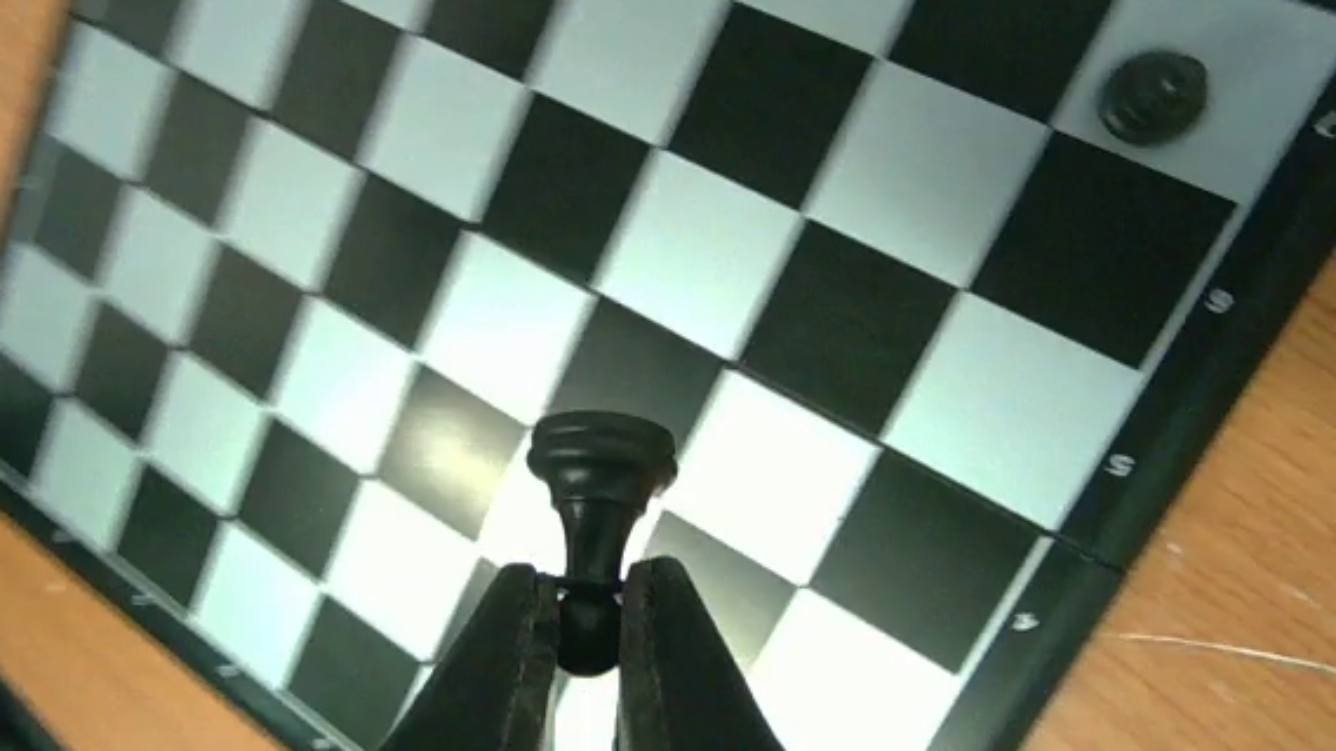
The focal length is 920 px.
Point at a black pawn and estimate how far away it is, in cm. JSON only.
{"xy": [1156, 95], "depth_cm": 14.7}
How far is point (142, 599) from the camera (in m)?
0.243
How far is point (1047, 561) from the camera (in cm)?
16.3
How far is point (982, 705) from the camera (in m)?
0.168
